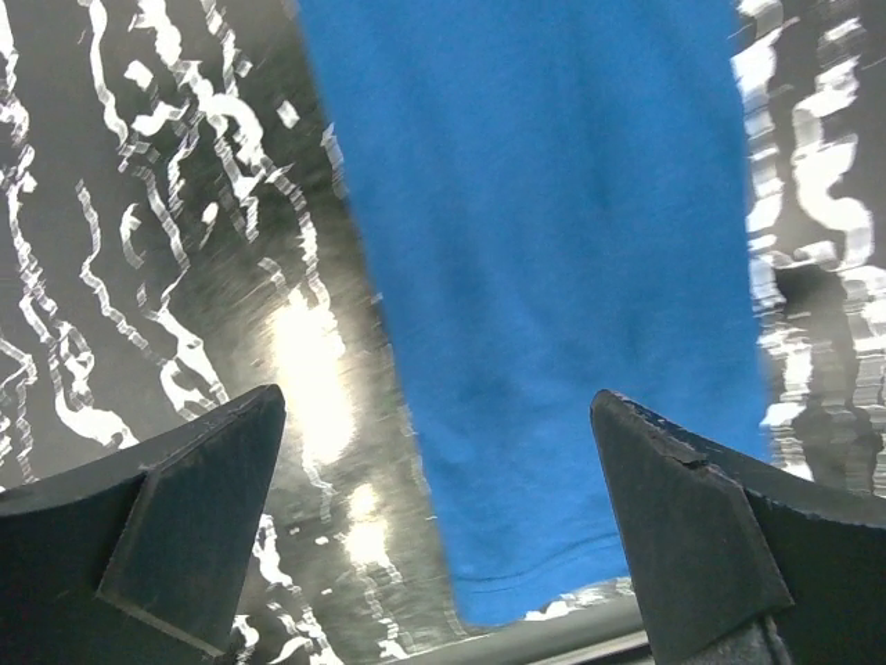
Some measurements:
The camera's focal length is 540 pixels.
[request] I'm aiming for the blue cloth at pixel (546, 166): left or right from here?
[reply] right
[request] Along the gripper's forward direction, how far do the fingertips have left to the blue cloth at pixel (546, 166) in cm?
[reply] approx. 14.2 cm
